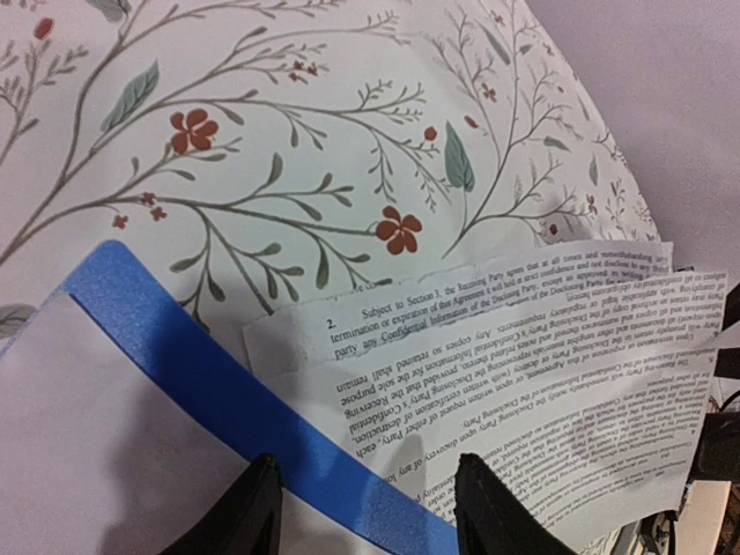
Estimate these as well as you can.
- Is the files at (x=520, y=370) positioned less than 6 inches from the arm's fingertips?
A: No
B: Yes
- B
